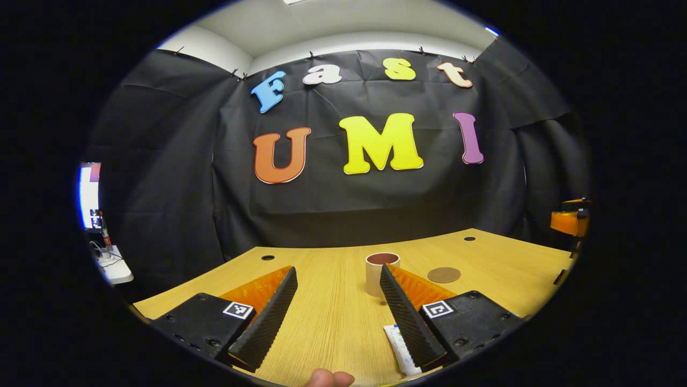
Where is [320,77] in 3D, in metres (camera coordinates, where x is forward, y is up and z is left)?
(0.677, 0.699, 0.108)

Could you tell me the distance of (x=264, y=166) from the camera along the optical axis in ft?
2.29

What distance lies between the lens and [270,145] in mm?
700

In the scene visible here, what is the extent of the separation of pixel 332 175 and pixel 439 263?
20.80 inches

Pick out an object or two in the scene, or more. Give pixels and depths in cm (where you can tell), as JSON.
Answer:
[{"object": "coaster", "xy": [444, 274], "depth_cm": 31.1}, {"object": "toothpaste", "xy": [400, 348]}, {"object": "tabletop", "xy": [333, 317], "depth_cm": 23.0}, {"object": "lit screen", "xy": [88, 196]}, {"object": "cup", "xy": [373, 277], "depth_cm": 29.3}]

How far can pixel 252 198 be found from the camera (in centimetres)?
68.9

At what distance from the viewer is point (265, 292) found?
0.09 metres

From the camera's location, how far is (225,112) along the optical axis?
0.65 m

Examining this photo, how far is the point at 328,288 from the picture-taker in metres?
0.34

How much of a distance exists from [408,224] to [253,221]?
2.192 ft

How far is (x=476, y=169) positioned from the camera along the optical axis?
24.54 inches

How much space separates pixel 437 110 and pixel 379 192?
0.55 metres

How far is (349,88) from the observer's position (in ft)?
2.21

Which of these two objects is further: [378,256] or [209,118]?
[209,118]

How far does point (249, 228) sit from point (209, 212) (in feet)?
0.71

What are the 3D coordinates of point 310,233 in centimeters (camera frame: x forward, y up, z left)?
(68.9, -17.1, 12.7)

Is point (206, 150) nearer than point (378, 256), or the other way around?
point (378, 256)
